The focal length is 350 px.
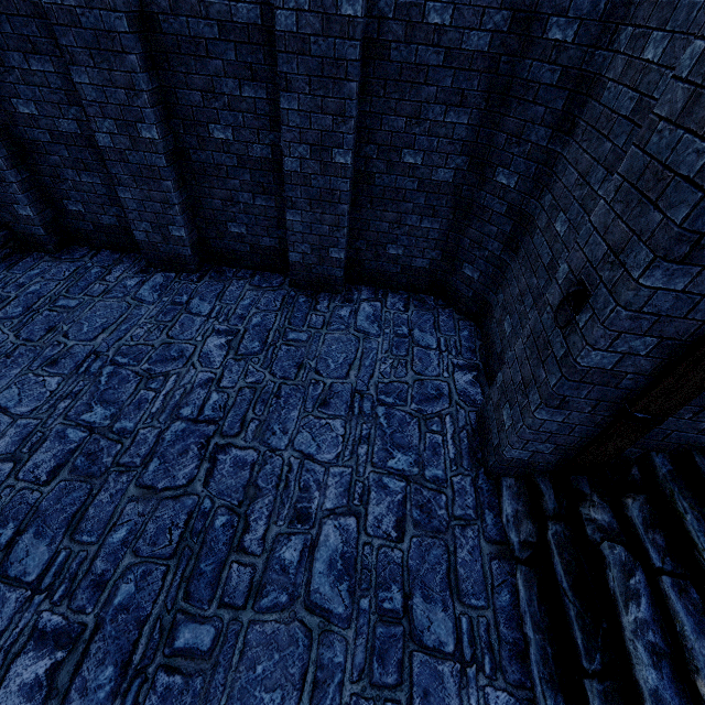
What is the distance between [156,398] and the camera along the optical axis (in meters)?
4.68

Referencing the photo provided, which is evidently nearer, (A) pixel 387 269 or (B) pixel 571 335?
(B) pixel 571 335

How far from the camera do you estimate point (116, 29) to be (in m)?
4.20

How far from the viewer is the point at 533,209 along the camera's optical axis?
465 centimetres

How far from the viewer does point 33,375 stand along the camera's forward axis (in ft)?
15.7

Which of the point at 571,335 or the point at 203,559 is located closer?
the point at 571,335

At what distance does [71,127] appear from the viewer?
213 inches

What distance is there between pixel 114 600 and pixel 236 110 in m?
5.95

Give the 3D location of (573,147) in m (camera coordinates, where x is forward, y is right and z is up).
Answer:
(3.89, 2.44, 2.27)

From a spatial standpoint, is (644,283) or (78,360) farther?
(78,360)

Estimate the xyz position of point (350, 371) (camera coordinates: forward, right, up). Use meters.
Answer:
(5.27, -0.02, -0.29)

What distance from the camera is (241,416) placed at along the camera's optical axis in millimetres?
4582

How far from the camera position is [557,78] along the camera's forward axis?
394cm

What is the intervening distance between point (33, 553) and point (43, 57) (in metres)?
6.23

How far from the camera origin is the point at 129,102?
4734 mm

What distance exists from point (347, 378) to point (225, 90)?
14.1ft

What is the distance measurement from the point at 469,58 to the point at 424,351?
383 cm

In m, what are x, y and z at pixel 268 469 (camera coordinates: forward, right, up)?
(4.12, -0.98, -1.37)

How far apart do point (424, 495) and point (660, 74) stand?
14.2 ft

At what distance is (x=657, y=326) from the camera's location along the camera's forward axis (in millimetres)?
2432

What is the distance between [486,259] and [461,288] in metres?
0.74

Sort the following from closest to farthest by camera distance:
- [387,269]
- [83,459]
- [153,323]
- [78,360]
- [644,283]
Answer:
[644,283], [83,459], [78,360], [153,323], [387,269]

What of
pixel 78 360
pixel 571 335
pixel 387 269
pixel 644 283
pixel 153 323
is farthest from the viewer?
pixel 387 269
